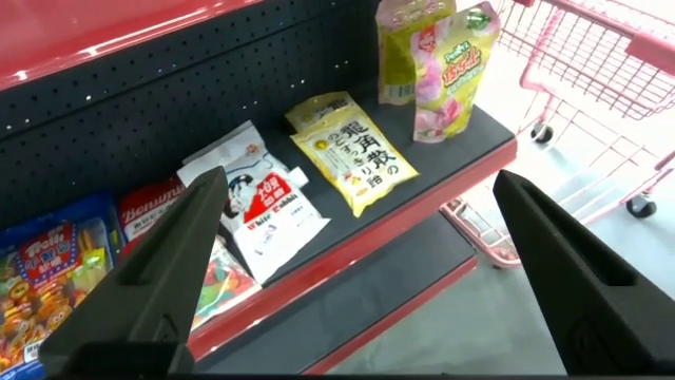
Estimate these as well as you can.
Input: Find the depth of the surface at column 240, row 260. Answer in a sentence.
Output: It's 20.0 inches away.
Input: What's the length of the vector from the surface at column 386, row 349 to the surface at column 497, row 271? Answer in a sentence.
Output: I get 15.3 inches.
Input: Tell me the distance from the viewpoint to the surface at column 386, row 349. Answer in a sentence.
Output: I'd say 35.1 inches.
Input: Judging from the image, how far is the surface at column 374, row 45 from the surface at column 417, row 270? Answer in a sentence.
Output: My estimate is 21.7 inches.
